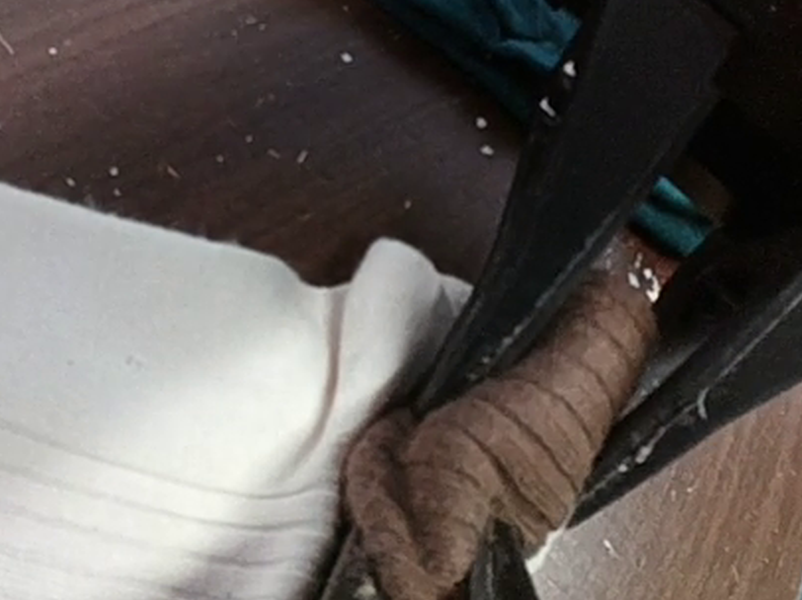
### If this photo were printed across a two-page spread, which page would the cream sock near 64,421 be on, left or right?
left

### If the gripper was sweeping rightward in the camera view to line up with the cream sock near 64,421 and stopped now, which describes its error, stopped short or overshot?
overshot

